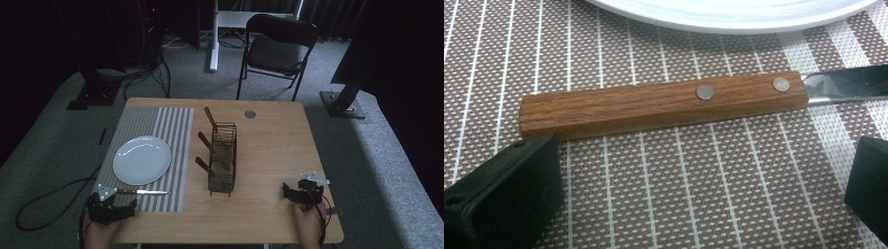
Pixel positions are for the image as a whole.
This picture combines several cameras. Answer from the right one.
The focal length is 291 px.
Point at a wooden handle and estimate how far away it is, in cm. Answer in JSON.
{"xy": [661, 103], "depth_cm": 9.9}
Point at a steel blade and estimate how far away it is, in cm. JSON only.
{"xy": [882, 79], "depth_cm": 11.3}
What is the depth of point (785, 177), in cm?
9.9
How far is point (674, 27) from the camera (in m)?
0.106
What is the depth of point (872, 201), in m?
0.077
